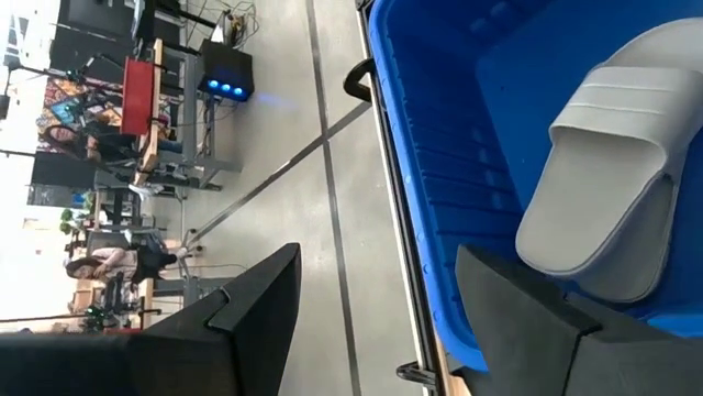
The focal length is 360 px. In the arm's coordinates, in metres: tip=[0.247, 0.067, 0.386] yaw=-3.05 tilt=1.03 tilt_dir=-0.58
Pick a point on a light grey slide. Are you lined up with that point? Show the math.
Light grey slide: at (594, 232)
Going straight down, the gripper lands at: (682, 272)
Error right in the image ≈ -0.041 m
Error up in the image ≈ 0.037 m
Image right, in the arm's axes = (cos(yaw), sin(yaw)) = (cos(-3.05), sin(-3.05)) = (-0.996, -0.091)
Image up, in the arm's axes = (-sin(yaw), cos(yaw)) = (0.091, -0.996)
Move = error right * image right + error up * image up = -0.041 * (-0.996, -0.091) + 0.037 * (0.091, -0.996) = (0.044, -0.033) m
Goal = tip + move = (0.247, 0.067) + (0.044, -0.033) = (0.291, 0.034) m
Distance to move = sqrt(0.044^2 + (-0.033)^2) = 0.055 m
Lined up (within 0.02 m)? 0.055 >= 0.02, so no
